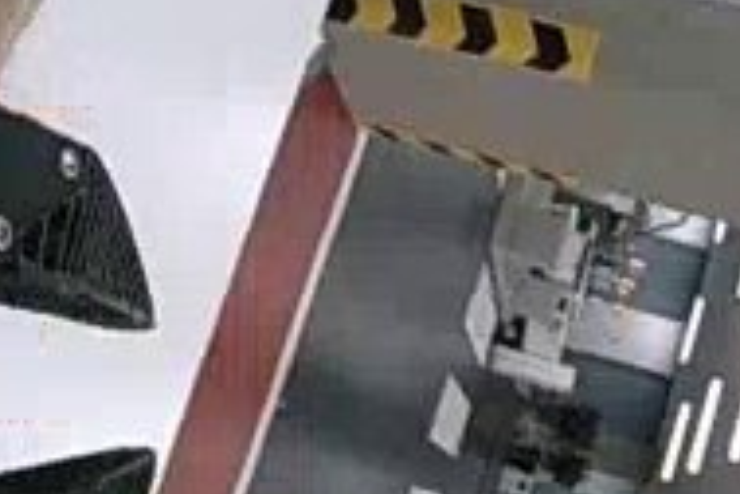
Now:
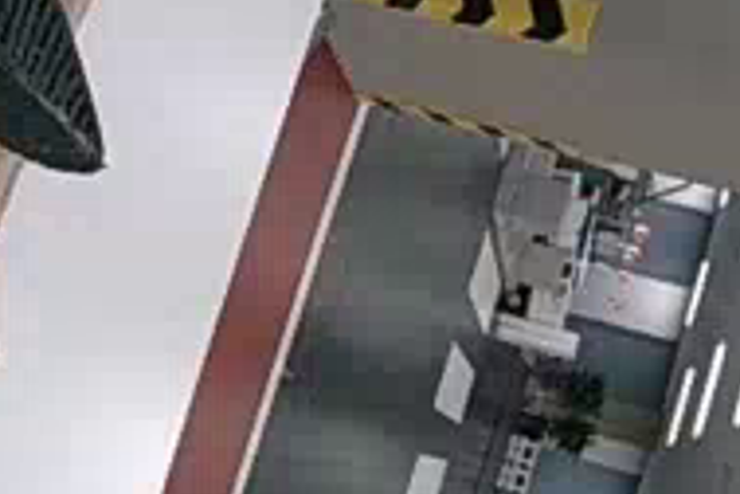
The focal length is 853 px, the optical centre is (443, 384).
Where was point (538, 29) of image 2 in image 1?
[541, 59]
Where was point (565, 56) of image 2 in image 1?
[569, 87]
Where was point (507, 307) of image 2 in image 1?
[502, 340]
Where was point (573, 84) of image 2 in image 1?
[577, 114]
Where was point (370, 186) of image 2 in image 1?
[368, 216]
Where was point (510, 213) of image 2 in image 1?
[507, 247]
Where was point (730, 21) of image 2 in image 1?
[736, 54]
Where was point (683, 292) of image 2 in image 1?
[678, 326]
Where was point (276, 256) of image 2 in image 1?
[271, 285]
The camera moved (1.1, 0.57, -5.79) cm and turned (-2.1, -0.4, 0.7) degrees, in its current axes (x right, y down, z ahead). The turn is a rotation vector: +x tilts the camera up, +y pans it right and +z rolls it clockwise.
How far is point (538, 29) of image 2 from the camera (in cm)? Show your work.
Match in image 1: (541, 59)
Lens distortion: small
Corrected for the turn = (541, 59) rotated by (2.1, 0.4, -0.7) degrees = (544, 21)
Shift in y = 21 - 29 = -8 px, too small to triangulate
Estimated depth ≈ 213.4 cm
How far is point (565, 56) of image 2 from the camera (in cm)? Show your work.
Match in image 1: (569, 87)
Lens distortion: small
Corrected for the turn = (569, 87) rotated by (2.1, 0.4, -0.7) degrees = (573, 50)
Shift in x = 573 - 565 = 8 px, too small to triangulate
Estimated depth ≈ 223.3 cm
